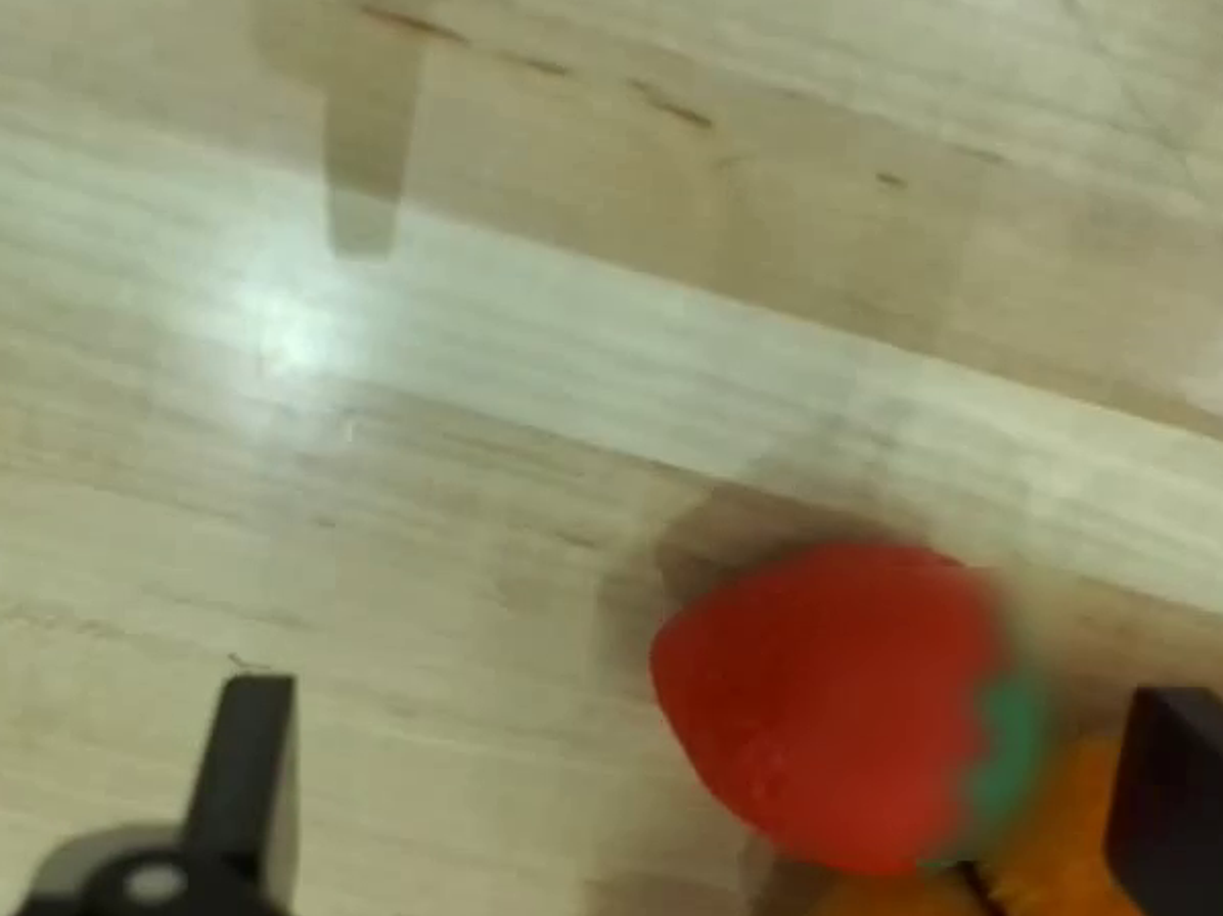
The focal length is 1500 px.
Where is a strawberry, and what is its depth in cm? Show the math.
Pixel: (833, 708)
Opposite edges: (777, 554), (944, 866)
Span in the image = sqrt((944 - 777)^2 + (866 - 554)^2) = 354 px
True span ≈ 4.8 cm
Depth = focal length * true span / span in the image = 1500 * 4.8 / 354 = 20.3 cm
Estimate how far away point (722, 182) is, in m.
0.19
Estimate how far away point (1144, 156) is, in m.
0.19
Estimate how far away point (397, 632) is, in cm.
23.2
